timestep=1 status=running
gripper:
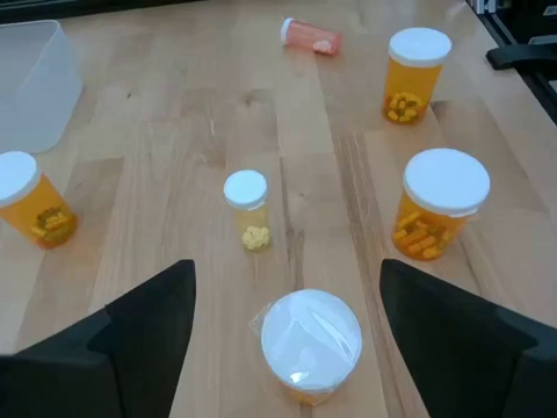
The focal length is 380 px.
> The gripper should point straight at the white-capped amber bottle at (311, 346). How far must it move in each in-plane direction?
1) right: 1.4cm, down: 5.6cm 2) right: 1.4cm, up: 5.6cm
1
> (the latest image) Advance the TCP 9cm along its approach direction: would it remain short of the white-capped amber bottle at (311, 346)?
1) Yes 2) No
2
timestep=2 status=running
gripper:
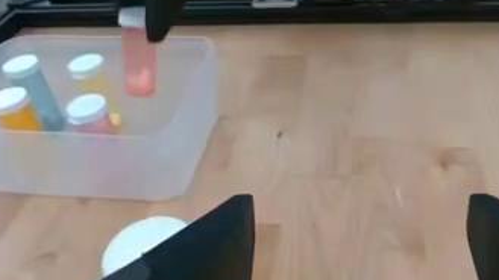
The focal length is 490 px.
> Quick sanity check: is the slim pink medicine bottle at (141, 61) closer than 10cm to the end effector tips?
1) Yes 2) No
2
